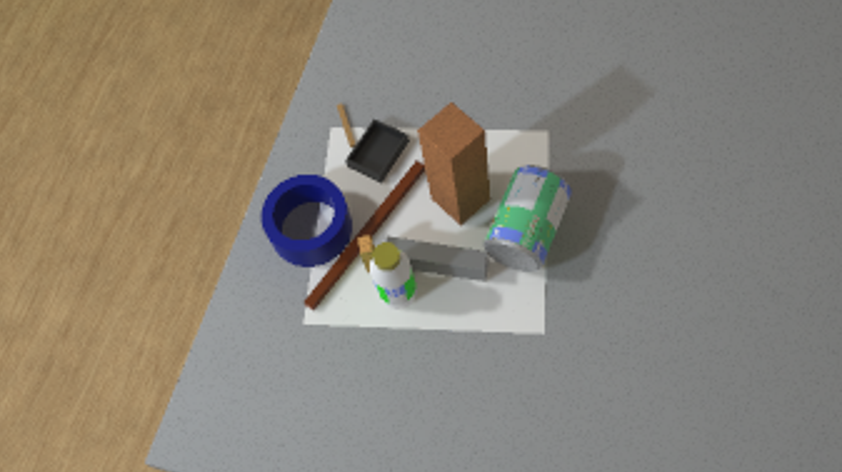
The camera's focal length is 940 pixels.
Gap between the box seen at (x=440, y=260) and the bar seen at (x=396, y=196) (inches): 1in
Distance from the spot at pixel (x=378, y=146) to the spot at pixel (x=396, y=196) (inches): 3in
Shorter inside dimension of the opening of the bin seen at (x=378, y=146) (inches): 2in
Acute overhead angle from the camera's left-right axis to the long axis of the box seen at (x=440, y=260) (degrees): 12 deg
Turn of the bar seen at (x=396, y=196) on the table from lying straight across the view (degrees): 54 deg
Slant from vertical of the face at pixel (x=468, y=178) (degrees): 0 deg
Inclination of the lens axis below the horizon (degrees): 64 deg
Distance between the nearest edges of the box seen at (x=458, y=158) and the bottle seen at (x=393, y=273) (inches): 4in
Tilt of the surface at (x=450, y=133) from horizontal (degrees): 0 deg
